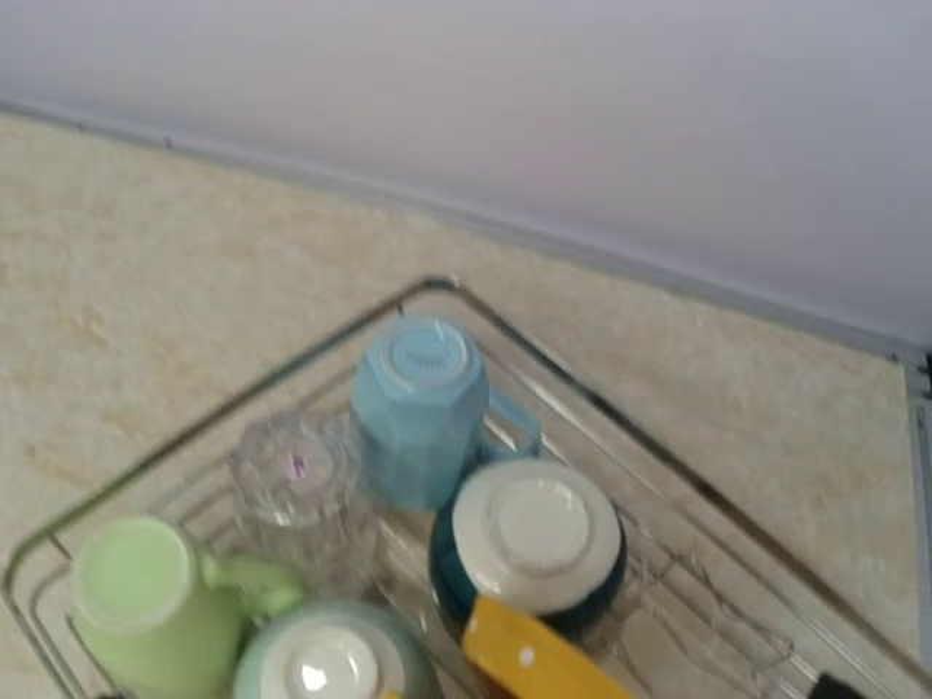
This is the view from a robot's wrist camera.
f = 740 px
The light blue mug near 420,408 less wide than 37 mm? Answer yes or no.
No.

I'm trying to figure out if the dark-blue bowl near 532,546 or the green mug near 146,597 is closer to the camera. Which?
green mug

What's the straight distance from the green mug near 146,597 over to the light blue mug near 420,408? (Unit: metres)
0.158

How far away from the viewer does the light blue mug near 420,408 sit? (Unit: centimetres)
37.1

